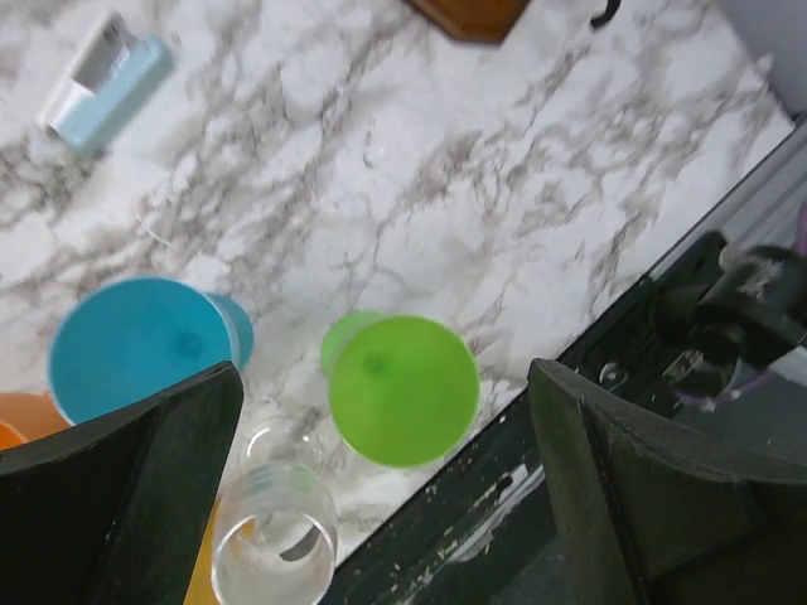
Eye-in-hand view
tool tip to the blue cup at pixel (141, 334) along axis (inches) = 3.3
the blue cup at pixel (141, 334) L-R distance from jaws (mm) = left: 139
